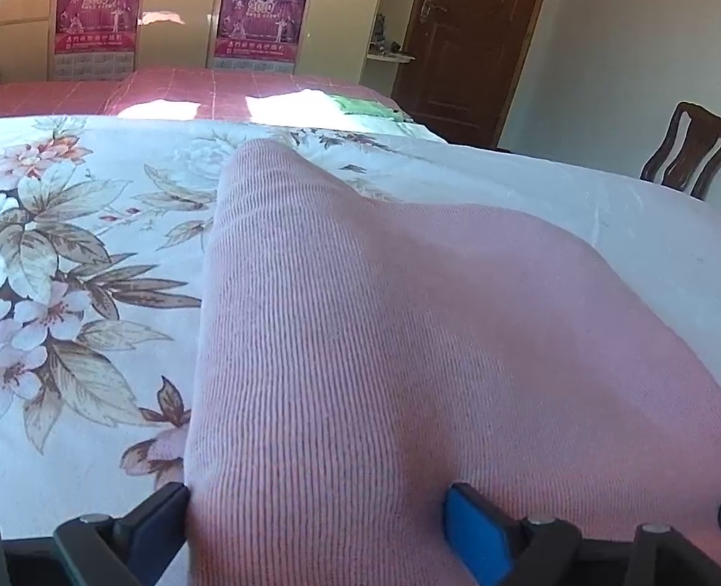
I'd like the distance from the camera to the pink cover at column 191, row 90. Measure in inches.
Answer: 61.4 inches
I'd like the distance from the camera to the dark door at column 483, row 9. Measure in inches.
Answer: 115.7 inches
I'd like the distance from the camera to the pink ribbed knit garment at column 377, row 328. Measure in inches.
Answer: 6.8 inches
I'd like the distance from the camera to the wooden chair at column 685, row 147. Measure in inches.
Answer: 84.1 inches
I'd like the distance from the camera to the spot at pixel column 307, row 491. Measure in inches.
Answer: 4.9 inches
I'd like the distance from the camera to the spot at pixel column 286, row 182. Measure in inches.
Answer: 10.3 inches
